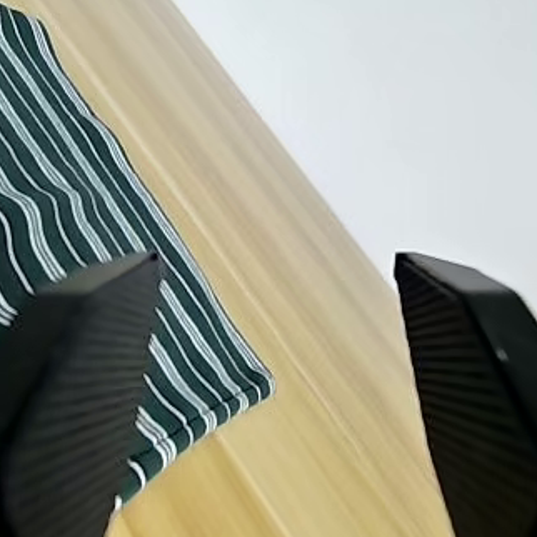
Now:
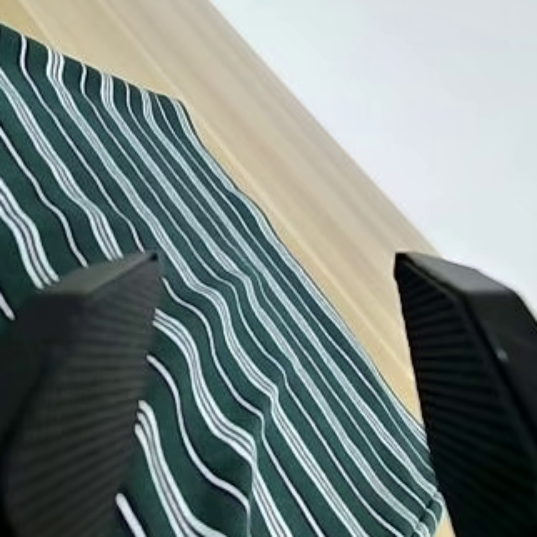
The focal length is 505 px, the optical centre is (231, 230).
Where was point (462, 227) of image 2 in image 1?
[336, 192]
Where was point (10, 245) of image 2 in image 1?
out of view
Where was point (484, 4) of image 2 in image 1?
out of view
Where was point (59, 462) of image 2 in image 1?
on the gripper
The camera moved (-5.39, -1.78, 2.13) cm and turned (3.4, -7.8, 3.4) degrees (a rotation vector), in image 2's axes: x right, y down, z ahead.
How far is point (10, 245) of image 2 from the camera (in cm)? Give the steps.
In image 1: out of view, so can't triangulate
Estimated depth ≈ 16.8 cm
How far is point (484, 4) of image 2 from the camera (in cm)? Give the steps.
In image 1: out of view, so can't triangulate
Estimated depth ≈ 55.0 cm
